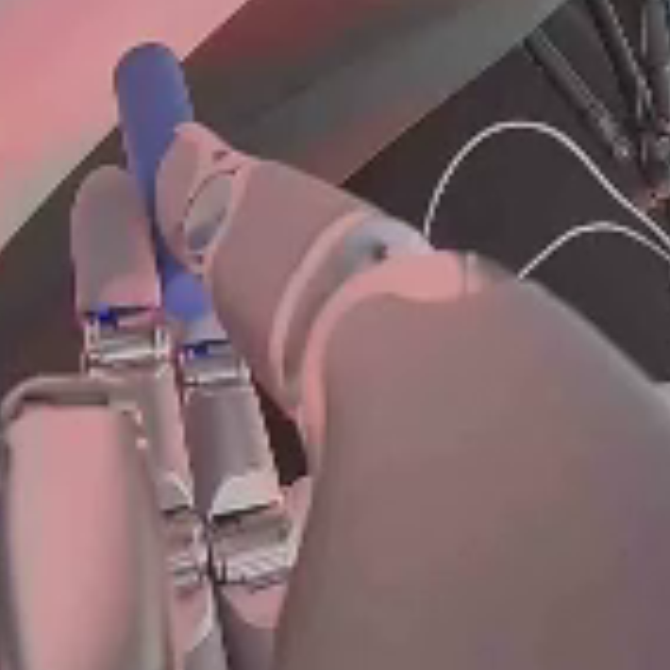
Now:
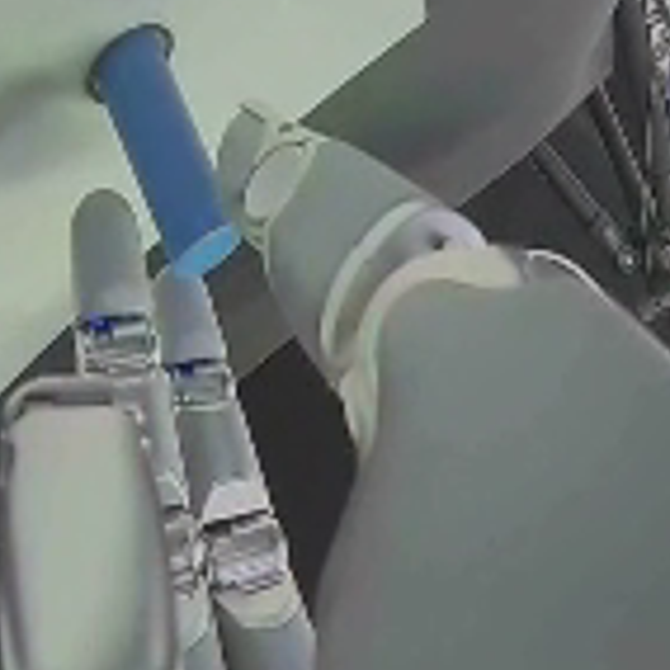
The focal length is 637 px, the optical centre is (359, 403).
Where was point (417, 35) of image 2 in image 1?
out of view
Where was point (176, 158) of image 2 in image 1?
moved
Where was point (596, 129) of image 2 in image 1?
[591, 20]
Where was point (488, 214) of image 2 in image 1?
[479, 107]
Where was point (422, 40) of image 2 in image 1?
out of view
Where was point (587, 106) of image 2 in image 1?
out of view
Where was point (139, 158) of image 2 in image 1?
moved
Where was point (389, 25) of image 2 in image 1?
out of view
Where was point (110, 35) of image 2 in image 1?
out of view
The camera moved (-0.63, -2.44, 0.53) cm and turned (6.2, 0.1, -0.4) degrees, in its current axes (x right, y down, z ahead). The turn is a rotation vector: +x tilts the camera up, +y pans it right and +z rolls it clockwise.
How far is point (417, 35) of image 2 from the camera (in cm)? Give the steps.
In image 1: out of view, so can't triangulate
Depth by eye ~ 23.6 cm
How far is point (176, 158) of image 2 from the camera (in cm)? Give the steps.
In image 1: it moved, so can't triangulate
Depth by eye ~ 12.3 cm
